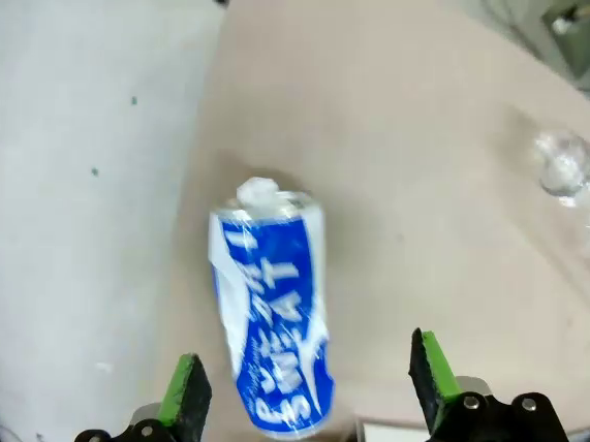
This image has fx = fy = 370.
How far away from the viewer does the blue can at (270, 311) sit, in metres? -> 0.175 m
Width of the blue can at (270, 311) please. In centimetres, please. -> 5.5 cm
